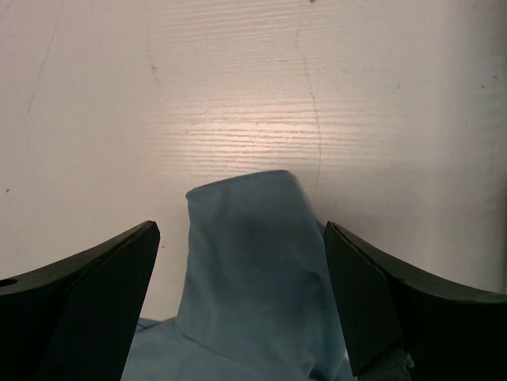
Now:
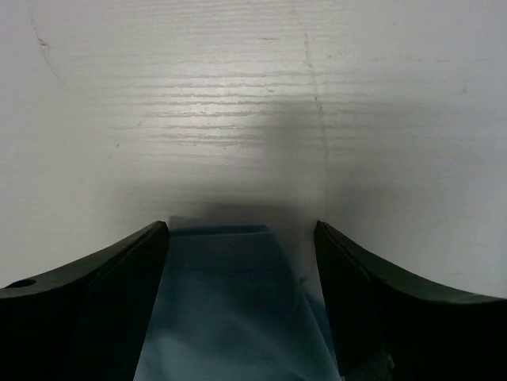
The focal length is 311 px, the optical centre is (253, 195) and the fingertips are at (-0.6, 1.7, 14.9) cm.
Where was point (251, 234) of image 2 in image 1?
[272, 177]
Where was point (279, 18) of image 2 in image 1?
[288, 50]
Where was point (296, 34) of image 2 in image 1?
[298, 58]
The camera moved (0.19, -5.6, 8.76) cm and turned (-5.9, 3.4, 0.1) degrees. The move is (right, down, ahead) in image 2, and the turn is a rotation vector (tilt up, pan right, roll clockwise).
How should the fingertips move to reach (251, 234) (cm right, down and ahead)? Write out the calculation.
Match in image 1: (272, 177)
Lens distortion: small
With the camera's turn undone = (272, 177) rotated by (5.9, -3.4, -0.1) degrees = (254, 145)
Disparity in y = 145 − 234 = -89 px
Pixels from centre = 145 − 195 = -50 px
Depth = (focal length × move down − pixels from centre × move ahead) / disparity = (311 × (-5.6) − (-50) × 8.76) / (-89) = (-1741.6 − (-438)) / (-89) = -1303.6 / (-89) = 14.6 cm
Right of the camera = (x − centre x) × depth / focal length = (251 − 253) × 14.6 / 311 = -0.1 cm
Down from the camera = (y − centre y) × depth / focal length = (234 − 195) × 14.6 / 311 = 1.8 cm
From the fingertips = (right, down, depth) − fingertips = (-0.1, 1.8, 14.6) − (-0.6, 1.7, 14.9) = (0.5, 0.1, -0.3) cm
Between the fingers? yes
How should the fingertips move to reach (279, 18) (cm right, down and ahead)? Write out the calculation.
Match in image 1: (288, 50)
Lens distortion: small
With the camera's turn undone = (288, 50) rotated by (5.9, -3.4, -0.1) degrees = (271, 10)
Disparity in x = 271 − 279 = -8 px, too small to triangulate
Depth by eye ≈ 13.0 cm
Right of the camera = (x − centre x) × depth / focal length = (279 − 253) × 13.0 / 311 = 1.1 cm
Down from the camera = (y − centre y) × depth / focal length = (18 − 195) × 13.0 / 311 = -7.4 cm
From the fingertips = (right, down, depth) − fingertips = (1.1, -7.4, 13.0) − (-0.6, 1.7, 14.9) = (1.7, -9.1, -1.9) cm
Between the fingers? no
